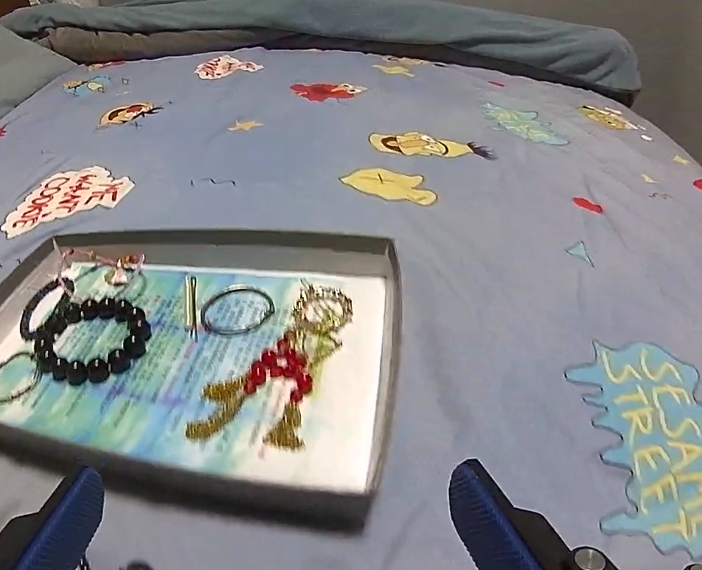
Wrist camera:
Find the depth of point column 163, row 90.

77 centimeters

What's the spatial distance between point column 464, row 364 and point column 163, row 90?

78 centimeters

What's the camera depth reading for point column 310, row 500?

17 centimeters

Which is further off, point column 325, row 268 or point column 464, row 364?

point column 325, row 268

Can you tell if point column 530, row 282 is more than 70 centimeters away from the camera?

no

Distance of point column 184, row 563 relative to point column 530, row 282?

31 centimeters

Tell me the distance from the viewpoint to point column 184, row 563.

16 centimeters

Give me the range from the camera to point column 557, row 264.

36 centimeters

